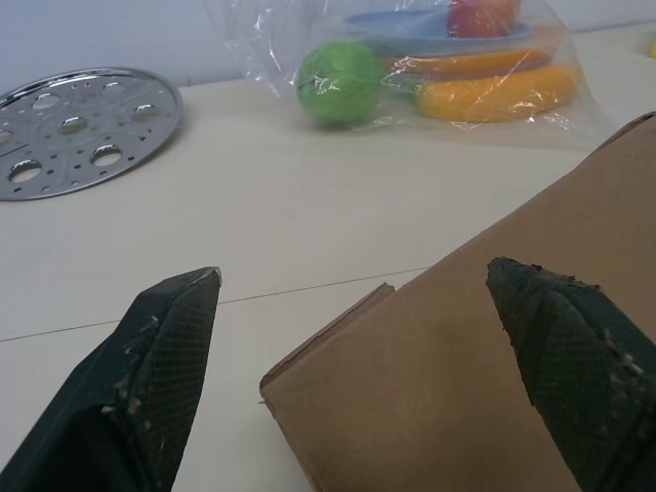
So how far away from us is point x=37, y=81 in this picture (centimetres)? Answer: 43.0 centimetres
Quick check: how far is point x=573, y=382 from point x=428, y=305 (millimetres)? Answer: 51 millimetres
